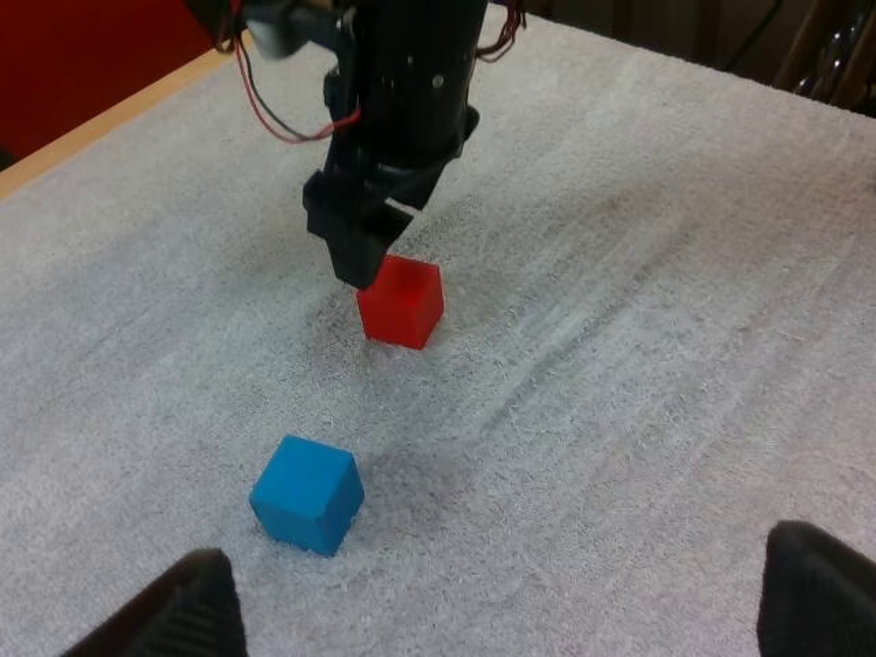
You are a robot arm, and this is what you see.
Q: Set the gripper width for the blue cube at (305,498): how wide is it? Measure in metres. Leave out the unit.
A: 0.054
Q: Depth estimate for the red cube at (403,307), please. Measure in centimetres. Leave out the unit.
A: 49.4
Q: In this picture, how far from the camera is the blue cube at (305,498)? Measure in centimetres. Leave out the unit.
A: 40.8
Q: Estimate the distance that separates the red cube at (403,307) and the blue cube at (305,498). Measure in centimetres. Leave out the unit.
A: 13.6
